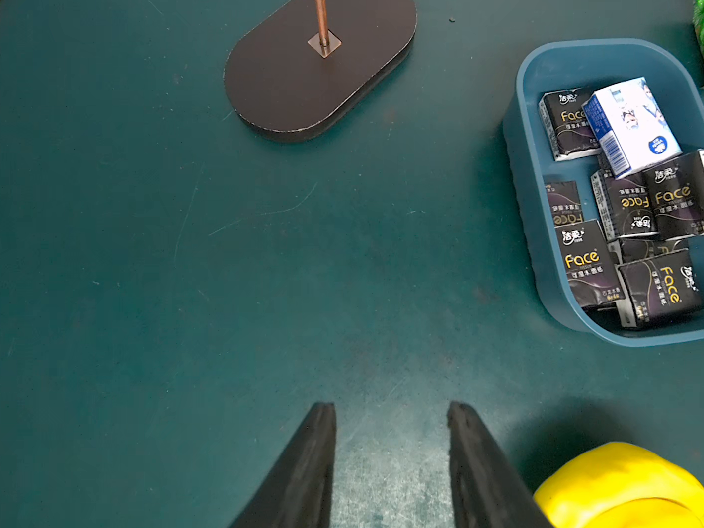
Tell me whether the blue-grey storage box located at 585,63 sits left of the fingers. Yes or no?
no
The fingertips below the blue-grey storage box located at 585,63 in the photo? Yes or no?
yes
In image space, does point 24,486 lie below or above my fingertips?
below
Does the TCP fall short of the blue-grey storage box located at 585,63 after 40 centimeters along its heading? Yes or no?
no
